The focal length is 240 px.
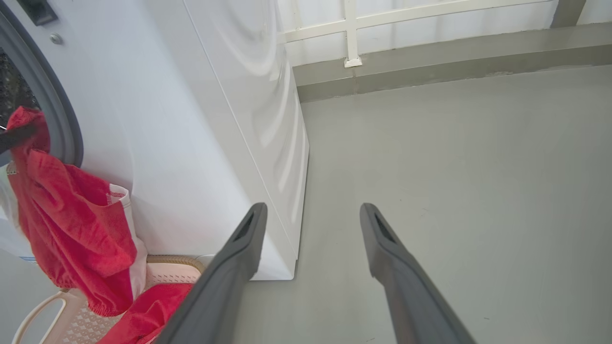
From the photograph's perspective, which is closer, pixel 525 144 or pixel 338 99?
pixel 525 144

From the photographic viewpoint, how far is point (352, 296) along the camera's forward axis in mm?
441

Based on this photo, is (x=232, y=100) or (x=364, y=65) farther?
(x=364, y=65)

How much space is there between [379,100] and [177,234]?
871 mm

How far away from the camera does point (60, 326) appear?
0.38 meters

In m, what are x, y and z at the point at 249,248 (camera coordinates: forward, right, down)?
(0.081, -0.019, 0.019)

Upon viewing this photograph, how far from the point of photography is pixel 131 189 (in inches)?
11.26

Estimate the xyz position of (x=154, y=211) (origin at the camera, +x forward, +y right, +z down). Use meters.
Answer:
(0.313, -0.201, 0.026)

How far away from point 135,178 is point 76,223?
4.84 inches

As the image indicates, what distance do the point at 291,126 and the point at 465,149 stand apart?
19.51 inches

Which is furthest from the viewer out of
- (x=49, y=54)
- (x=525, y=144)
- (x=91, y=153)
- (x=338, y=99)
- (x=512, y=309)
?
(x=338, y=99)

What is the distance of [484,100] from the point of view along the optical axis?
31.56 inches

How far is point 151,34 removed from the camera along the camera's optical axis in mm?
161

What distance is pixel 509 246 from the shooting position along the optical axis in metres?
0.45

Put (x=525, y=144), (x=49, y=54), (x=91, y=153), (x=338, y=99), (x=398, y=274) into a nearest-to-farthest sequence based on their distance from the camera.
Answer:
(x=398, y=274), (x=49, y=54), (x=91, y=153), (x=525, y=144), (x=338, y=99)

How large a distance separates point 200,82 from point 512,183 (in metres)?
0.68

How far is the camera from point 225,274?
70 millimetres

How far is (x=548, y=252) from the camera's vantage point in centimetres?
42.2

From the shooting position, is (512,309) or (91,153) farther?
(512,309)

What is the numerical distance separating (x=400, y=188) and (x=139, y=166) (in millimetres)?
548

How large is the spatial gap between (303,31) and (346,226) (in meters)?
0.89

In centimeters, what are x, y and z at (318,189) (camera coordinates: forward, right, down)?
(65.2, 3.6, -0.6)

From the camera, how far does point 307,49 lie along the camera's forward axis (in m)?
1.10
